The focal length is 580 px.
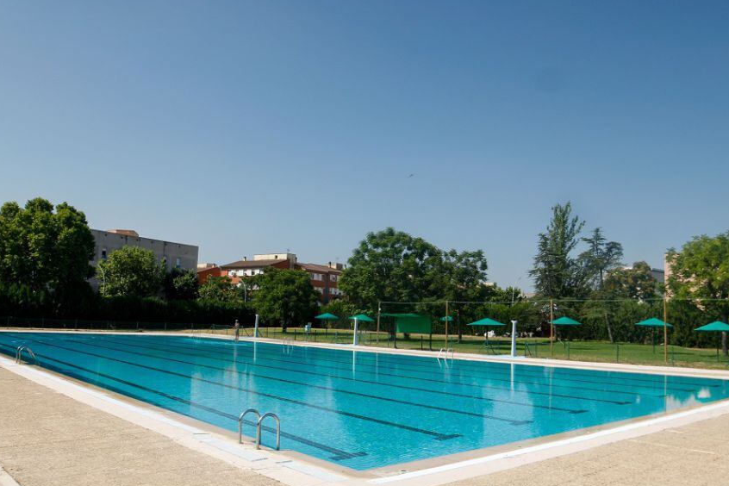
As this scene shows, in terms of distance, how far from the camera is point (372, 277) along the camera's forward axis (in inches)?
1683

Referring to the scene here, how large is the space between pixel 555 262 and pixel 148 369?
47079mm

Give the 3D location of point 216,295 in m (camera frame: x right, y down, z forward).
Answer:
(-16.97, 6.12, 66.80)

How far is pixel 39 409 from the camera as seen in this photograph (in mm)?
9757

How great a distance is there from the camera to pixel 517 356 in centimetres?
2935

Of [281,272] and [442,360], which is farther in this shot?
[281,272]

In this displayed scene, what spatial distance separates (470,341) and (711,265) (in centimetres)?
1616

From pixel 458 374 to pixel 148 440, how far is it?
1638cm

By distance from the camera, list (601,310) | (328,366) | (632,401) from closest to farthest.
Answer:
1. (632,401)
2. (328,366)
3. (601,310)

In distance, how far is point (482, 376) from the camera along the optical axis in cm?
2183

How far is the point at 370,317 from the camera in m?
40.8

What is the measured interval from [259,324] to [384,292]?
1990cm

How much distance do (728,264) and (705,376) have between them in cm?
1411

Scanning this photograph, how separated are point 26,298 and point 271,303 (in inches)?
676

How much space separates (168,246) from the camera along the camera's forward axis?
73.7 meters

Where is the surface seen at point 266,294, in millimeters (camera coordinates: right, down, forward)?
(-7829, 4126, 46588)

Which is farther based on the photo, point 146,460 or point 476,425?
point 476,425

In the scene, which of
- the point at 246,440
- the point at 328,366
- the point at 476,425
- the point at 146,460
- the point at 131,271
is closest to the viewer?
the point at 146,460

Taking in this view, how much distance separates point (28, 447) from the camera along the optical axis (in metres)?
7.06

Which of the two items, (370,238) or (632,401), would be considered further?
(370,238)

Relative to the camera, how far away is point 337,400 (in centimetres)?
1559

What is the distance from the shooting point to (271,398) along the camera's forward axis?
15.3 m

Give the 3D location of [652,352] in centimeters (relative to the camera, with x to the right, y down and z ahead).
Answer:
(1556, 595, 3159)
